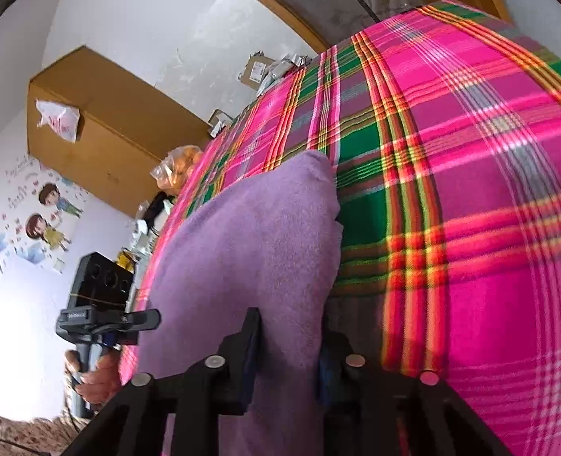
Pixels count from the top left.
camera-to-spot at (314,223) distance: 11.5 centimeters
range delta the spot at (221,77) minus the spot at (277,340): 130.3 centimeters
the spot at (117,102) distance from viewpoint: 117.8 centimeters
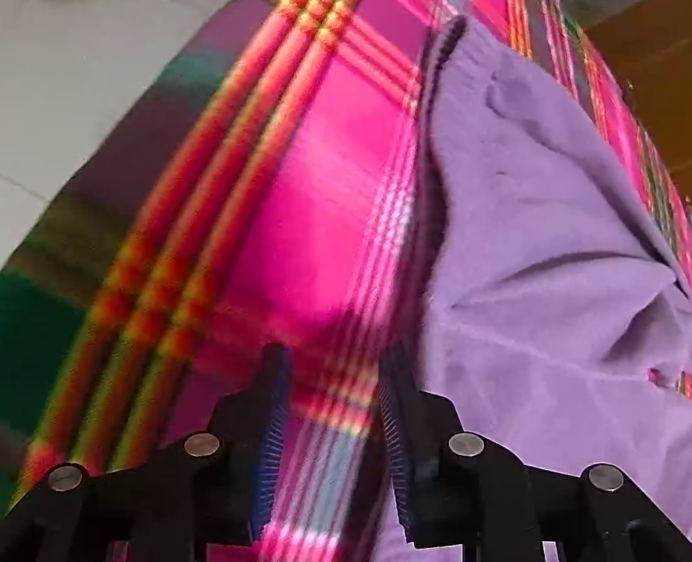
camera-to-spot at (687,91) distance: 104.4 centimeters
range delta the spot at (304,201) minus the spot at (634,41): -115.6 centimeters
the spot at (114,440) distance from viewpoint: 10.2 centimeters
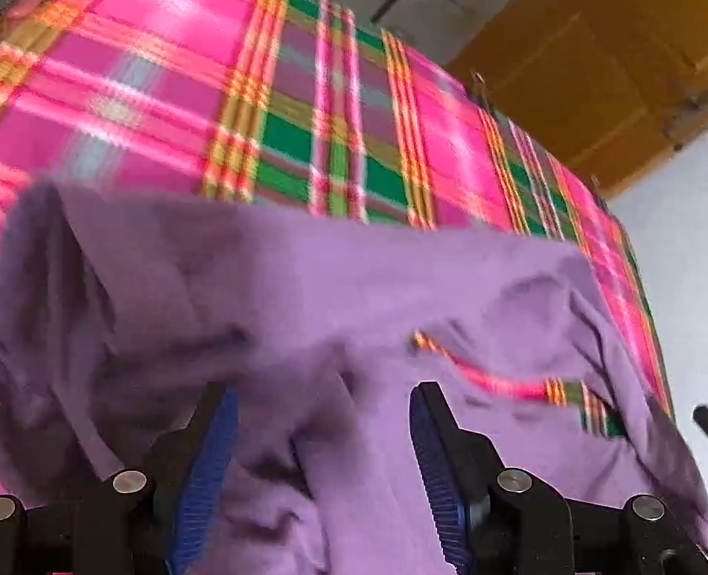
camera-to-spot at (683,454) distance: 36.4 centimeters
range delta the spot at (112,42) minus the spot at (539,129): -103.0 centimeters
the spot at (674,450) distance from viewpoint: 36.5 centimeters
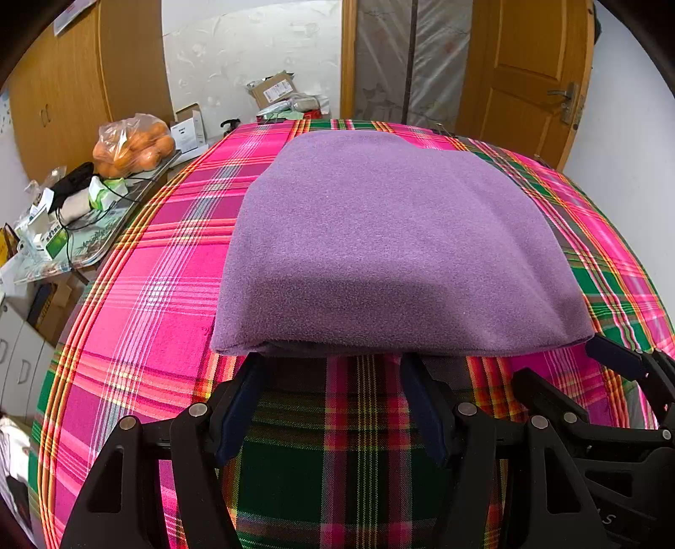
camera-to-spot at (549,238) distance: 13.9 centimeters
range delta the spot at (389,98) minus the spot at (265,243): 122.1 centimeters
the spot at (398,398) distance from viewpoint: 11.6 centimeters
